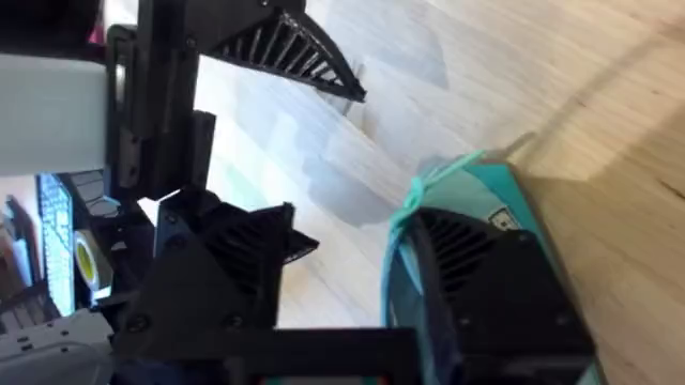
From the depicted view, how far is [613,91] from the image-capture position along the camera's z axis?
0.210 m

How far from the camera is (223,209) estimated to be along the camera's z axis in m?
0.255

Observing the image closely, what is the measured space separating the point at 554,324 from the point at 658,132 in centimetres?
15.2

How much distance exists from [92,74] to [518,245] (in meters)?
0.210

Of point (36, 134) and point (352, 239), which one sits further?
point (352, 239)

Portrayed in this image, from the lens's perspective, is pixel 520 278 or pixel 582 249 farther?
pixel 582 249

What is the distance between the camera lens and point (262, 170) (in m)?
0.413

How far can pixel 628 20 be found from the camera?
20.1cm

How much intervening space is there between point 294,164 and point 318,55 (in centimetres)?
19.1

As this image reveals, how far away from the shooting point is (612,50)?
0.680ft

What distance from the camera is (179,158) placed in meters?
0.246

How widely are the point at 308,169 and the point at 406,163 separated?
0.348ft

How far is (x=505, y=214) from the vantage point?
0.227m

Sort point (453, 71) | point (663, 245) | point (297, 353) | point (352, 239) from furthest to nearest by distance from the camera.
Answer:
1. point (352, 239)
2. point (453, 71)
3. point (663, 245)
4. point (297, 353)

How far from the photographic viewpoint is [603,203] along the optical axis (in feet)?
0.733

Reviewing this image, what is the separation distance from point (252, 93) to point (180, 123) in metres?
0.181

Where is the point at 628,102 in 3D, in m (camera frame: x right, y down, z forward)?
(0.149, -0.045, 0.207)

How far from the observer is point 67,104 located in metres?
0.192

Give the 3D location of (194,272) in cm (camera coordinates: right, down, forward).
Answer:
(-5.2, 2.9, 13.3)

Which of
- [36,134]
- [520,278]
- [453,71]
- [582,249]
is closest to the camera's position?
[520,278]

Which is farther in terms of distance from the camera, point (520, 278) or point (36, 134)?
point (36, 134)

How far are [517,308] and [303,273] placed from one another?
1.014ft

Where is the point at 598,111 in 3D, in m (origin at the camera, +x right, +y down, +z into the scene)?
(0.139, -0.042, 0.216)
